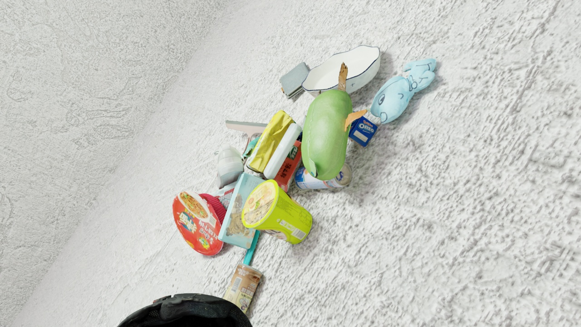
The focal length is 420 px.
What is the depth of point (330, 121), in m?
0.805
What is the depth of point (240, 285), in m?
0.877
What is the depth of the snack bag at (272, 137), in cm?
107.5
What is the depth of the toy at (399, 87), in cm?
86.3
